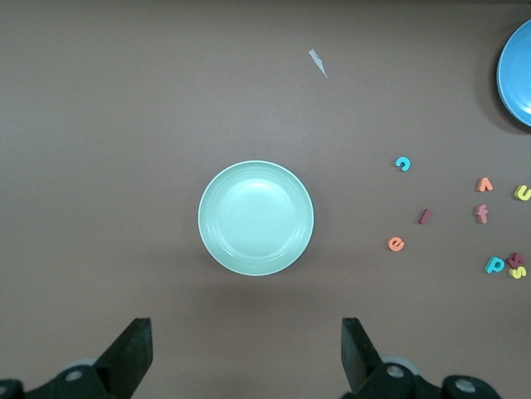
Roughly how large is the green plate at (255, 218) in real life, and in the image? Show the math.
Actual span ≈ 19.8 cm
Edges: (197, 218), (314, 218)
Span in pixels = 314 - 197 = 117 px
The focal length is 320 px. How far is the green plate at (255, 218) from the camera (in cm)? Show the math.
Depth = focal length · actual span / span in pixels = 320 · 19.8 / 117 = 54.2 cm
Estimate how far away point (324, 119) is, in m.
0.562
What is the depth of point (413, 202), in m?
0.574
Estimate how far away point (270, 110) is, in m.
0.560
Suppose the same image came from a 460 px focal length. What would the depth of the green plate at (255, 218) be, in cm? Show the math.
Depth = focal length · actual span / span in pixels = 460 · 19.8 / 117 = 77.8 cm
